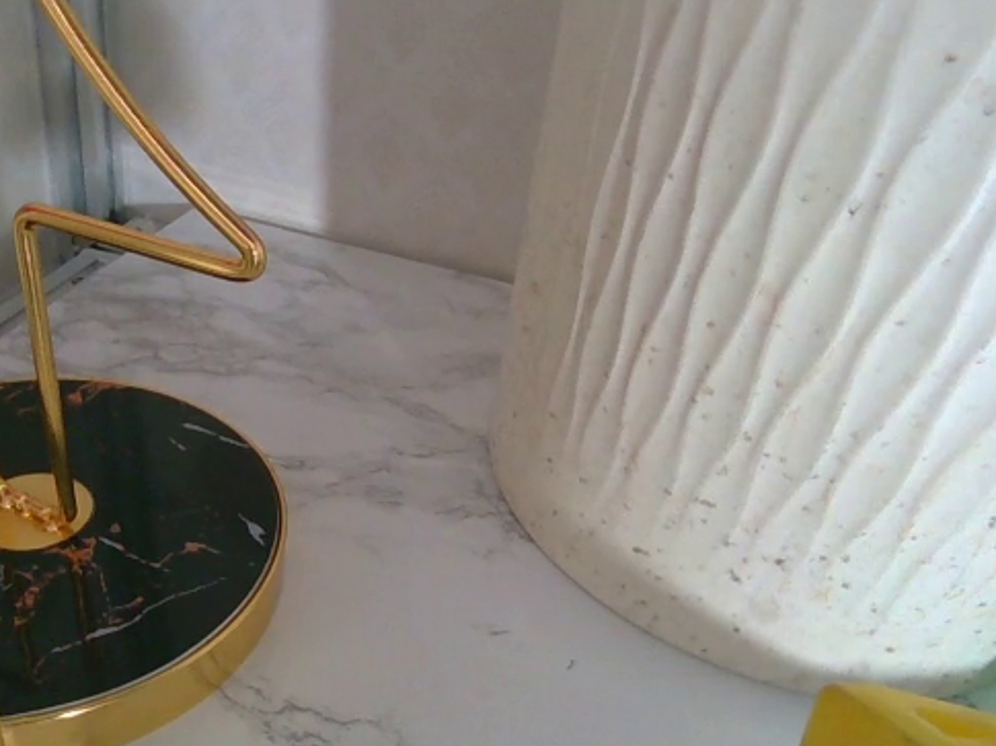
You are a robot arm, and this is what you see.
The cream-white round bin at column 775, row 412: how far in front of the fingers, along the direction the hand points? I need it in cm. -> 11.4
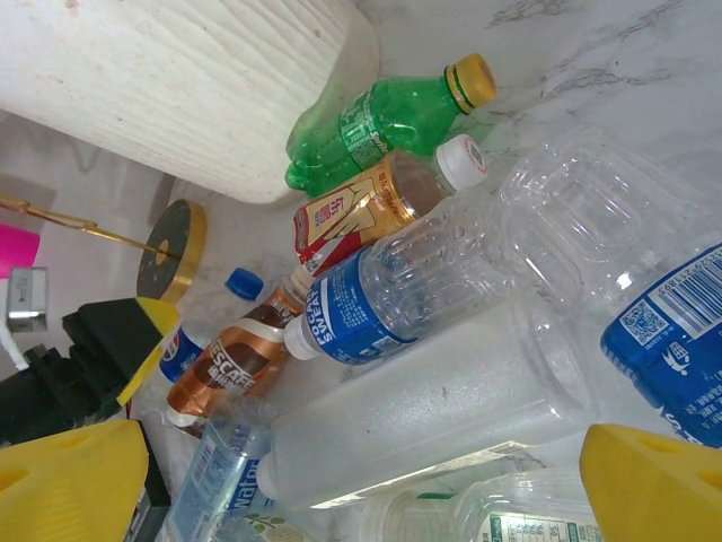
The blue cap at column 244, row 282: how far in front of the fingers, along the direction the hand points? I need it in cm. -> 28.0
